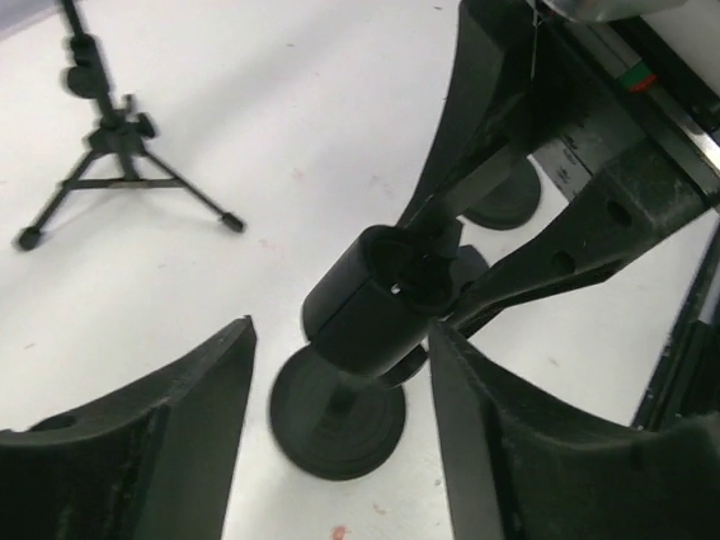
[INFO] the spot at pixel (641, 369) depth estimate: 47 cm
[INFO] viewer distance to the tripod stand at (112, 150): 39 cm
[INFO] less depth (the spot at pixel (399, 202) vs the spot at pixel (399, 430)): the spot at pixel (399, 430)
[INFO] the spot at pixel (558, 318) distance to camera: 48 cm
[INFO] the spot at pixel (224, 393)/the spot at pixel (348, 12) farther from lens: the spot at pixel (348, 12)
[INFO] the spot at pixel (334, 159) distance to camera: 51 cm
